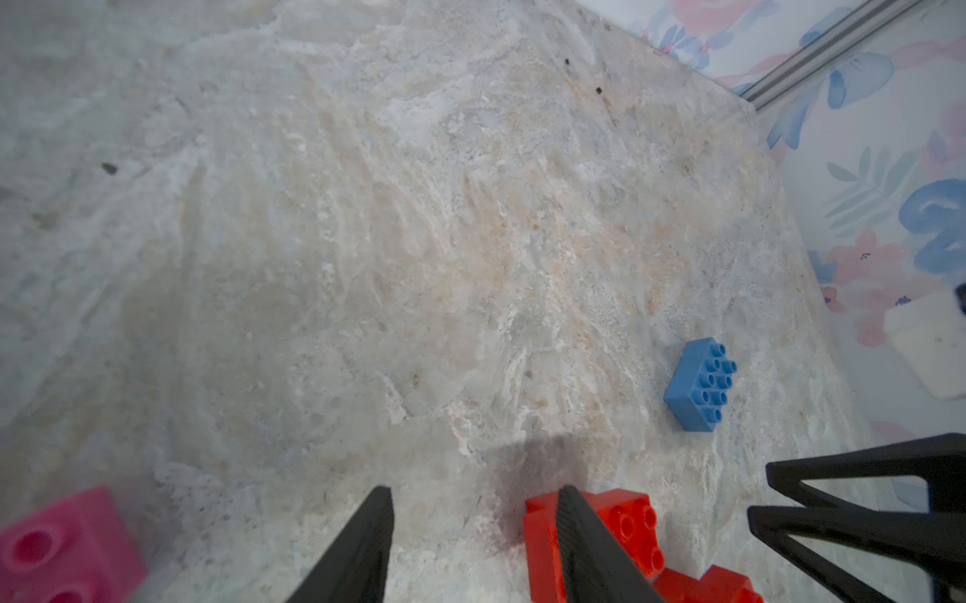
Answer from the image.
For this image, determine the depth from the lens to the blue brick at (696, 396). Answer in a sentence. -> Looking through the camera, the blue brick at (696, 396) is about 0.235 meters away.
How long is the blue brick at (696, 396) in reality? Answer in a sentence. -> The longest visible dimension of the blue brick at (696, 396) is 0.068 meters.
